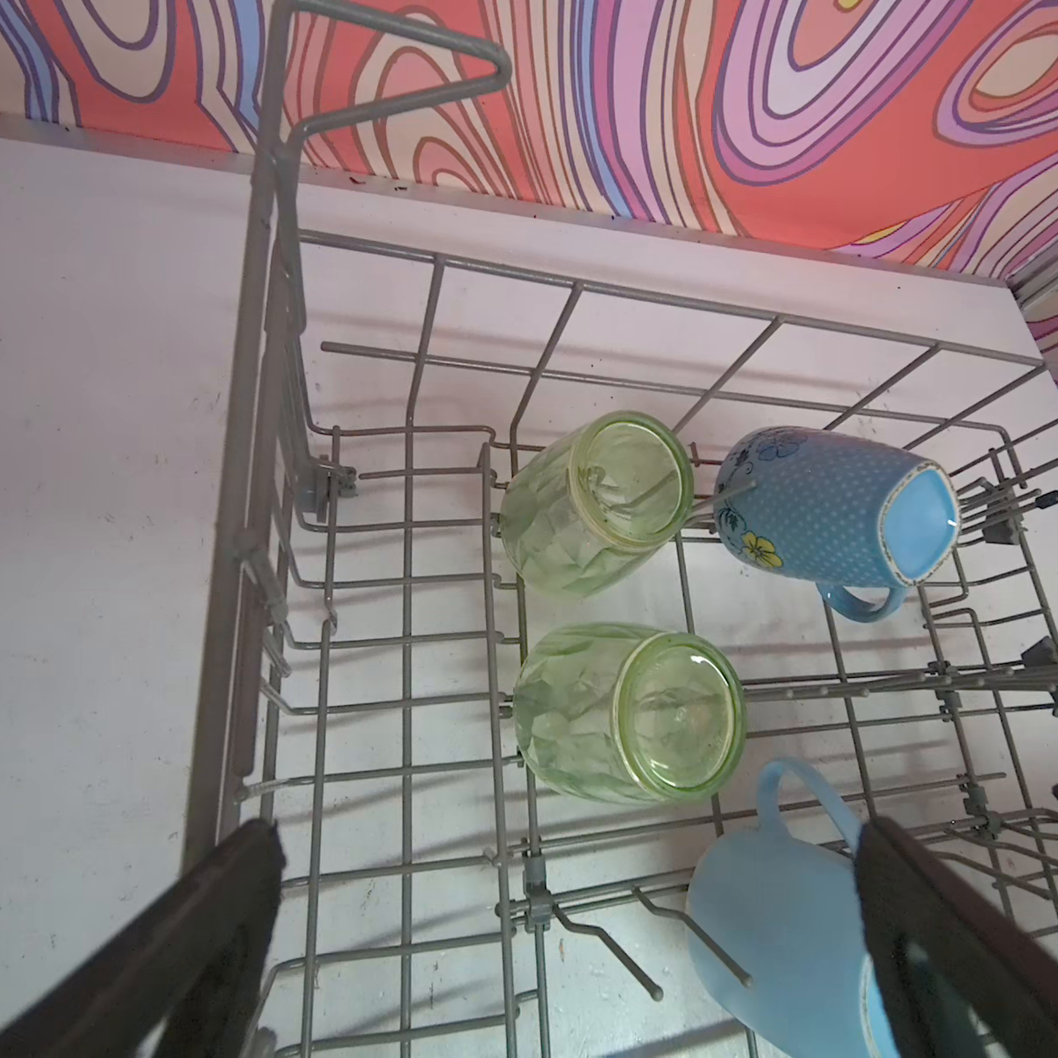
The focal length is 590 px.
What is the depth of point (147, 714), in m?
0.294
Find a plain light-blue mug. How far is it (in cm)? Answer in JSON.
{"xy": [776, 905], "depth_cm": 26.2}
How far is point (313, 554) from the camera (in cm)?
34.6
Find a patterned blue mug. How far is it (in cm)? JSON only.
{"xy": [835, 509], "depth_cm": 28.1}
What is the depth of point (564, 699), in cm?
26.2
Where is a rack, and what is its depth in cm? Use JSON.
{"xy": [329, 755], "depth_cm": 31.1}
